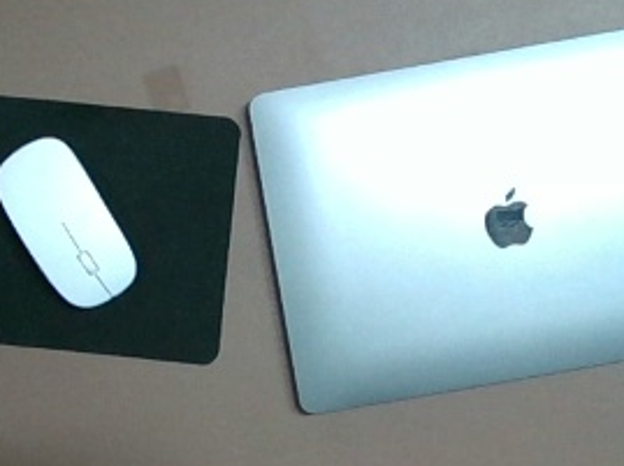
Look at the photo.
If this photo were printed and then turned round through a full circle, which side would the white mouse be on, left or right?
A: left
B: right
A
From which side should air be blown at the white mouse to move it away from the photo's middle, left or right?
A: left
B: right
B
